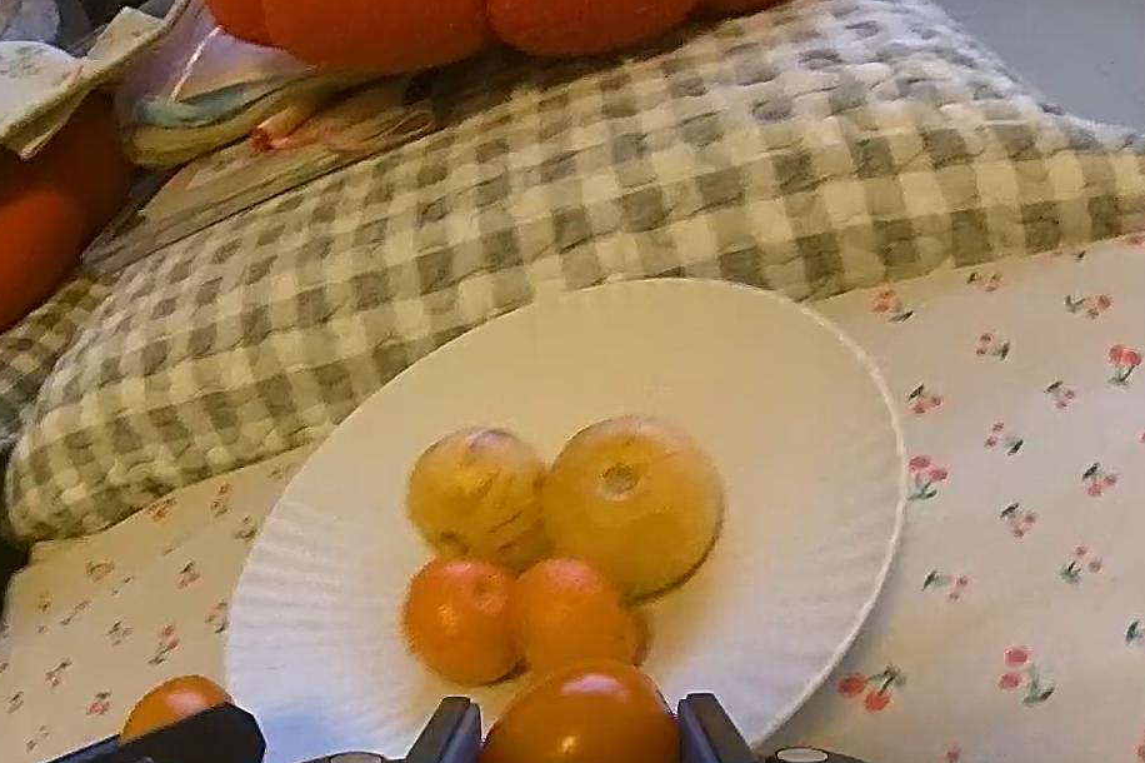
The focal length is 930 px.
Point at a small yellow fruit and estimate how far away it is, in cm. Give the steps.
Position in the image: (629, 497)
Opposite edges: (561, 453), (709, 548)
Apparent size = √((709 − 561)² + (548 − 453)²) = 176 px
True size ≈ 5.0 cm
Distance = focal length × true size ÷ apparent size = 930 × 5.0 ÷ 176 = 26.4 cm
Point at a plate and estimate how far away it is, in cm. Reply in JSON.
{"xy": [788, 407], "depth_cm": 27.3}
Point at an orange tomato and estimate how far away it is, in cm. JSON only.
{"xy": [580, 757], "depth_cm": 13.2}
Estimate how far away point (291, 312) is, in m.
0.398
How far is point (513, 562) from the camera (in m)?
0.278
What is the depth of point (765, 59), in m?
0.381
